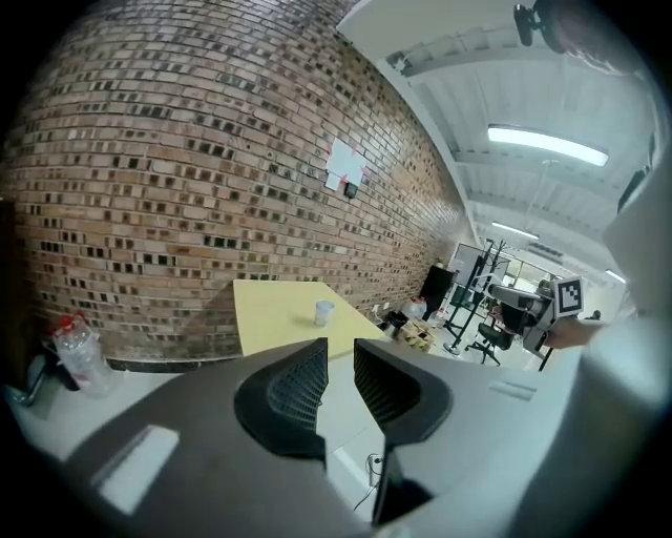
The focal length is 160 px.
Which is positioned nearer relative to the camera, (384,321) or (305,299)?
(305,299)

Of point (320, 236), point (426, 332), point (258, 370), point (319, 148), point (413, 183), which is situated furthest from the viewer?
point (426, 332)

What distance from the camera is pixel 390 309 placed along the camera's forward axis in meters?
2.047

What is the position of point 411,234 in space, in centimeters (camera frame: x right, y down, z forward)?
(84.0, -31.8, 172.2)

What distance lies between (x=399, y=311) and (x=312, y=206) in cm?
195.3

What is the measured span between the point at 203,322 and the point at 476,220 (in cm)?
575.3

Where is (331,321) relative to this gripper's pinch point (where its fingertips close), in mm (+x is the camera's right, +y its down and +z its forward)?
(-40, 218, 598)

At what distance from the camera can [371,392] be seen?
0.086 metres

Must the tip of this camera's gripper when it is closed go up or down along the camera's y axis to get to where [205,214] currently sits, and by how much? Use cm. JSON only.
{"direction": "up", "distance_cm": 27.5}

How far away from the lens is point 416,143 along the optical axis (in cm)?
126.2

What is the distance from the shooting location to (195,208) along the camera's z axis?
56.0cm

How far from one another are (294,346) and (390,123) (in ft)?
5.107

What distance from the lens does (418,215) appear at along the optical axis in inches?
66.51

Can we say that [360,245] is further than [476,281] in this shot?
No

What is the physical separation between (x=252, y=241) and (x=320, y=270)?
0.509 meters

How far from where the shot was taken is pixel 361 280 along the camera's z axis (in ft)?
4.769

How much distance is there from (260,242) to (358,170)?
0.797 meters

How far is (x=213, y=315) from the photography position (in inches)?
29.92

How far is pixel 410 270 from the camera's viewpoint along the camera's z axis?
2025 millimetres

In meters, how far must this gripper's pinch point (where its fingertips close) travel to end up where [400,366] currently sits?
0.047

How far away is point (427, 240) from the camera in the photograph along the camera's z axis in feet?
6.793

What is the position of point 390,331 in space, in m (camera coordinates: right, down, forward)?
(0.688, 0.919, 1.951)

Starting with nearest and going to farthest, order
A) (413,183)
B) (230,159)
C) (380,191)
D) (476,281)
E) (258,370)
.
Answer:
(258,370) < (230,159) < (380,191) < (413,183) < (476,281)

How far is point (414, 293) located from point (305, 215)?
2.249m

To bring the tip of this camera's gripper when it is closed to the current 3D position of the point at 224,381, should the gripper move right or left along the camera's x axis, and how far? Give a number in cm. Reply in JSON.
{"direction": "left", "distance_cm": 5.8}

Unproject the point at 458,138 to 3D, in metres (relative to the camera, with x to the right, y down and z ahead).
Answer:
(1.707, -1.769, 1.573)
